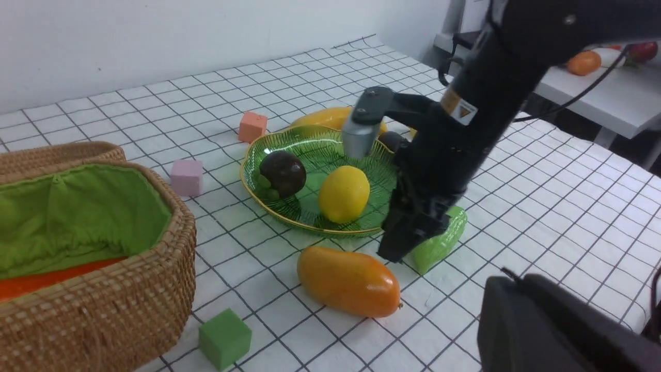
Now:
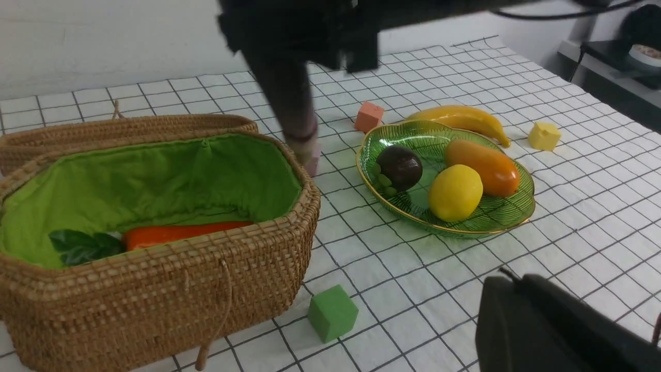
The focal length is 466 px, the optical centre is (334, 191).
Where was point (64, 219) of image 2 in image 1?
out of view
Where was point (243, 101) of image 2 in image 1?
[112, 123]
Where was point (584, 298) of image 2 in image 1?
[472, 278]
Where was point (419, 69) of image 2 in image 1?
[302, 73]
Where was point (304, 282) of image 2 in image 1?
[193, 311]
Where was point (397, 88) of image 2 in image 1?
[281, 94]
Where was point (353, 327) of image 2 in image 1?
[249, 348]
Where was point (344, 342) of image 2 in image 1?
[241, 366]
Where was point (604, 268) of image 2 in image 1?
[487, 246]
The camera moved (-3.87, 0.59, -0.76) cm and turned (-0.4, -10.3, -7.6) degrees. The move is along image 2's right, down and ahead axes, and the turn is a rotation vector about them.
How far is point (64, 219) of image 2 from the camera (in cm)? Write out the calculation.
Same point in image 1: out of view, so can't triangulate
Depth: about 45.3 cm
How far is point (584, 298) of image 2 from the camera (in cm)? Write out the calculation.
Same point in image 1: (472, 278)
Lens distortion: small
With the camera's turn undone = (472, 278) rotated by (0.4, 10.3, 7.6) degrees = (555, 305)
Parallax in x = 555 - 584 = -29 px
Pixels from centre = 555 - 334 = 221 px
Depth = (focal length * move right - pixels from centre * move ahead) / parallax = (466 * (-3.87) - 221 * (-0.76)) / (-29) = (-1803.42 - (-167.96)) / (-29) = -1635.46 / (-29) = 56.4 cm
